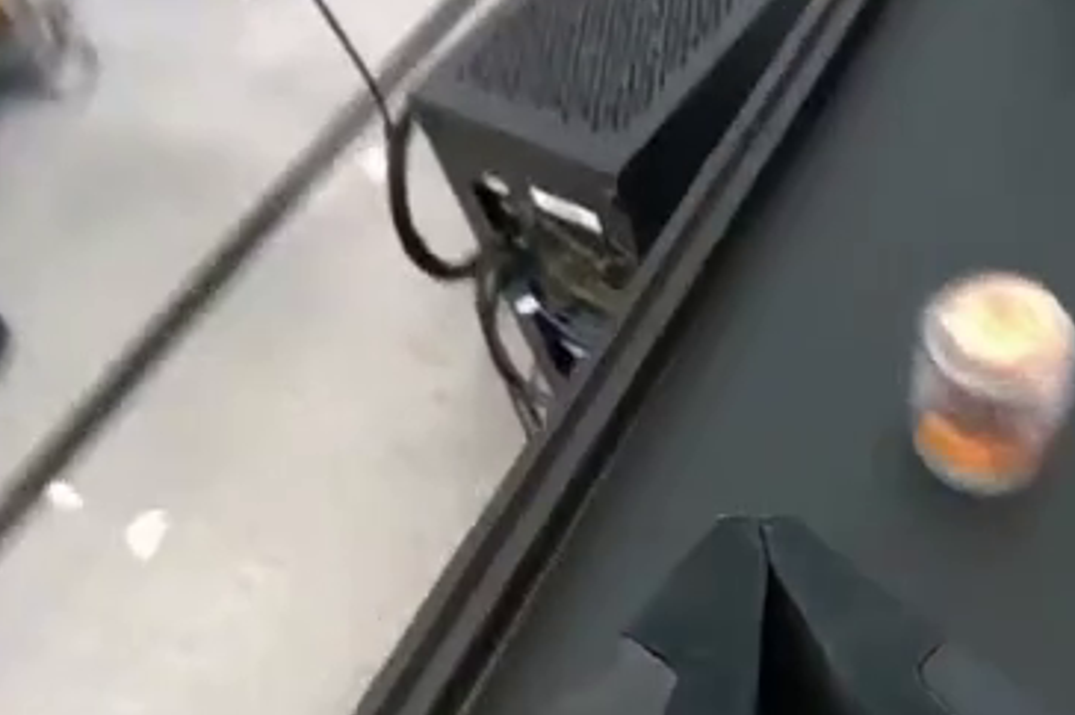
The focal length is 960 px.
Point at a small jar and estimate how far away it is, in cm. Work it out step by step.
Location: (996, 356)
Opposite edges: (915, 369), (1072, 398)
Size in pixels = √((1072 - 915)² + (398 - 369)²) = 160 px
Physical size ≈ 4.3 cm
Depth = focal length · physical size / size in pixels = 960 · 4.3 / 160 = 25.8 cm
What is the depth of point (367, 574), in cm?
123.8
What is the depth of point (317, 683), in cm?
117.1
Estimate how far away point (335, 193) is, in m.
1.635
